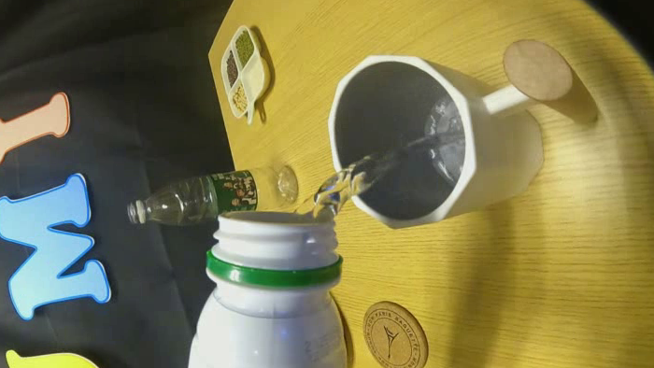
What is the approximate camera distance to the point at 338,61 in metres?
0.31

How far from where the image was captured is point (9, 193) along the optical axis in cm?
42.9

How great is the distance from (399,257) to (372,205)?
156 millimetres

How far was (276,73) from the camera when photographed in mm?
421

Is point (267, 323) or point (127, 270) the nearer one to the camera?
point (267, 323)

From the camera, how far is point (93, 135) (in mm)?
559

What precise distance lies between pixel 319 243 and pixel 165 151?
655 millimetres

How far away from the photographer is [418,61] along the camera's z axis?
109 mm

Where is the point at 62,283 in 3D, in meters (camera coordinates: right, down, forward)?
(-0.558, 0.208, 0.437)

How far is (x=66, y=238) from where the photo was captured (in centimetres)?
47.3

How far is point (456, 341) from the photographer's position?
22.3 centimetres

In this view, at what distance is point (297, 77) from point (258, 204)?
0.20 meters

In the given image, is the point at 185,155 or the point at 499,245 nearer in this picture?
the point at 499,245

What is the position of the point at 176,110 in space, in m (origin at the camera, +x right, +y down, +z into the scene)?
(-0.343, -0.222, 0.659)

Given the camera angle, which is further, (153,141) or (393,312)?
(153,141)

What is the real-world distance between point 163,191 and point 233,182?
8.4cm

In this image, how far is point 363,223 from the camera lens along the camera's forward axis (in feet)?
1.04

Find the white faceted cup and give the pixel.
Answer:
[502, 150]

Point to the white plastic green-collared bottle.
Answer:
(266,356)
